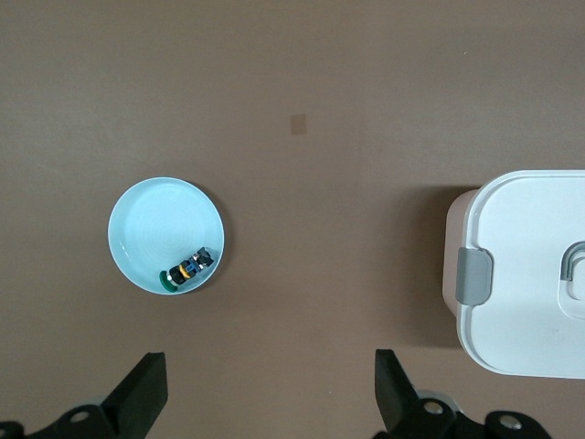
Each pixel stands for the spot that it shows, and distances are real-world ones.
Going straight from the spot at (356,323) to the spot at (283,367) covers 13.9 centimetres.
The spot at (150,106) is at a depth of 54.2 centimetres.
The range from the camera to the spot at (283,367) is 57.6 centimetres.
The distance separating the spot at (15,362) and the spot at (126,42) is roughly 56.4 centimetres.
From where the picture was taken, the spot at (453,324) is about 55.2 centimetres away.
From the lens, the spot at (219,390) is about 58.6 centimetres away.
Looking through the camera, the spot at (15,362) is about 60.2 centimetres away.
